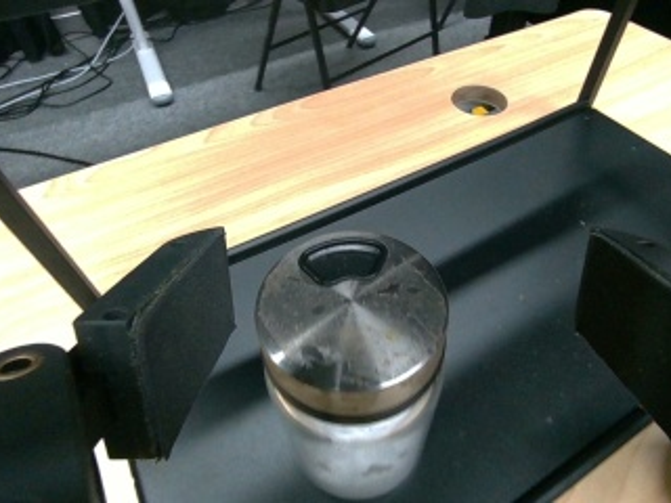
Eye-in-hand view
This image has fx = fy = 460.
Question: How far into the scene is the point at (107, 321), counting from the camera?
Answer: 6.7 centimetres

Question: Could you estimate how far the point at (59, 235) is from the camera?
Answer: 31.9 centimetres

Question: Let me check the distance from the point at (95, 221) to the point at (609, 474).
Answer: 34.2 centimetres

